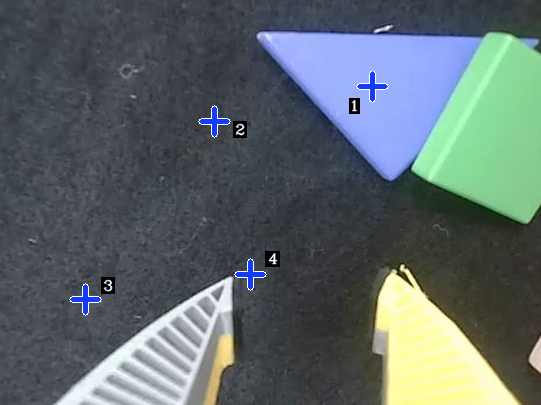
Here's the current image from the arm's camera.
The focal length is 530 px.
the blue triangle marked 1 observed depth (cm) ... 12.8
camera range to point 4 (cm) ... 14.2
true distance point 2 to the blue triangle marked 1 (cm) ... 4.0
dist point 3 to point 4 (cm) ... 4.5
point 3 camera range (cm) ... 14.3
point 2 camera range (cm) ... 13.5
